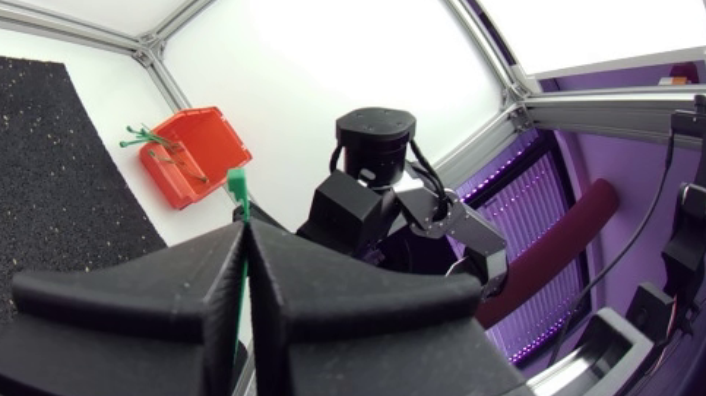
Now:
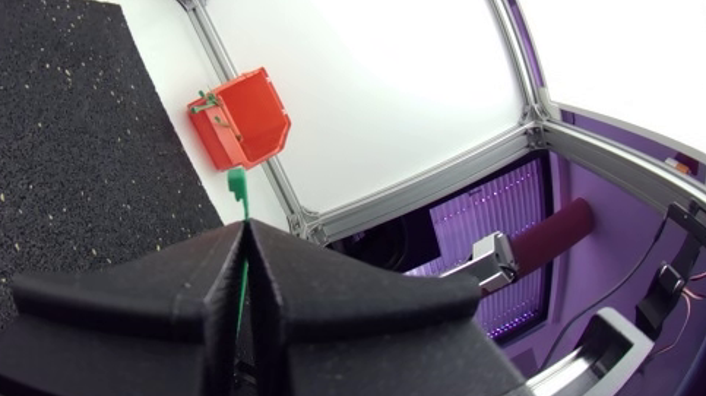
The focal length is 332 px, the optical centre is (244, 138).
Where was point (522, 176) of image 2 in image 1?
[536, 174]
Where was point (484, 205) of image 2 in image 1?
[504, 214]
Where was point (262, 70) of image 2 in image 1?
[214, 109]
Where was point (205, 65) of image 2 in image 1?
[166, 114]
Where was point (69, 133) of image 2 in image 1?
[2, 165]
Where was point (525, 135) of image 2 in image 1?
[509, 120]
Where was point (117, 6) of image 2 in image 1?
[60, 64]
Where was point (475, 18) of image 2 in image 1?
[427, 13]
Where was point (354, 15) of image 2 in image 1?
[302, 41]
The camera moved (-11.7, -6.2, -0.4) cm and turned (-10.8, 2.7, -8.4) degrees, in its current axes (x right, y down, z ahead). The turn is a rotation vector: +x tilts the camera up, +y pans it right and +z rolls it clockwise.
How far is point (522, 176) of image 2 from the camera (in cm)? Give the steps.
Same point in image 1: (536, 174)
Lens distortion: too large to triangulate
Estimated depth ≈ 214.8 cm
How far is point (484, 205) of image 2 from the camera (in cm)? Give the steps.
Same point in image 1: (504, 214)
Lens distortion: too large to triangulate
Estimated depth ≈ 229.2 cm
